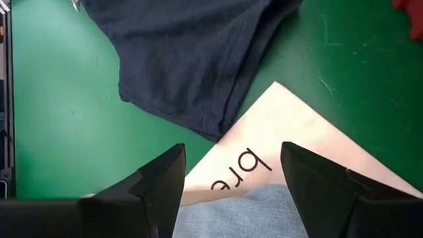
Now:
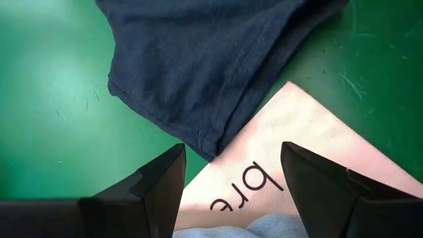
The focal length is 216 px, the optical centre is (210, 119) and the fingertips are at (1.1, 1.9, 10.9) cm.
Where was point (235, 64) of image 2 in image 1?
[224, 58]
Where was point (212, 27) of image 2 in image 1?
[201, 33]
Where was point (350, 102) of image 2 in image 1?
[324, 97]
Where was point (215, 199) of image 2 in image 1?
[215, 181]
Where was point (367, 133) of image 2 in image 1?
[337, 122]
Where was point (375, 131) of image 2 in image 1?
[343, 120]
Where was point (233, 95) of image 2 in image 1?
[226, 84]
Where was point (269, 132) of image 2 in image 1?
[261, 123]
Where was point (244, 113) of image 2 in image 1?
[237, 98]
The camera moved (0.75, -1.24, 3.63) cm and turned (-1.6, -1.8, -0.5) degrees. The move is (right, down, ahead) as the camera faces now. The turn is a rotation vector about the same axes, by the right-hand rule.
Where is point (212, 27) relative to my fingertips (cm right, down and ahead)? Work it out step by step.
Same point in image 1: (201, 33)
Lens distortion: small
Without the rotation = (201, 33) rotated by (1.6, 1.8, 0.5) degrees = (209, 26)
Disparity in x = 209 − 212 = -3 px, too small to triangulate
Depth by eye ≈ 20.7 cm
Right of the camera = (x − centre x) × depth / focal length = (212 − 210) × 20.7 / 216 = 0.2 cm
Down from the camera = (y − centre y) × depth / focal length = (27 − 119) × 20.7 / 216 = -8.8 cm
Offset = (right, down, depth) − fingertips = (0.2, -8.8, 20.7) − (1.1, 1.9, 10.9) = (-0.9, -10.7, 9.8) cm
Would closing now pinch that exact spot? no
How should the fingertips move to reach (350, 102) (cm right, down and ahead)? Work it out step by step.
Same point in image 1: (324, 97)
Lens distortion: small
Without the rotation = (324, 97) rotated by (1.6, 1.8, 0.5) degrees = (333, 91)
Disparity in x = 333 − 350 = -17 px
Pixels from centre = 333 − 210 = 123 px
Depth = (focal length × move right − pixels from centre × move ahead) / disparity = (216 × 0.75 − 123 × 3.63) / (-17) = (162 − 446.49) / (-17) = -284.49 / (-17) = 16.7 cm
Right of the camera = (x − centre x) × depth / focal length = (350 − 210) × 16.7 / 216 = 10.8 cm
Down from the camera = (y − centre y) × depth / focal length = (102 − 119) × 16.7 / 216 = -1.3 cm
Offset = (right, down, depth) − fingertips = (10.8, -1.3, 16.7) − (1.1, 1.9, 10.9) = (9.7, -3.2, 5.8) cm
Would closing now pinch that exact spot? no
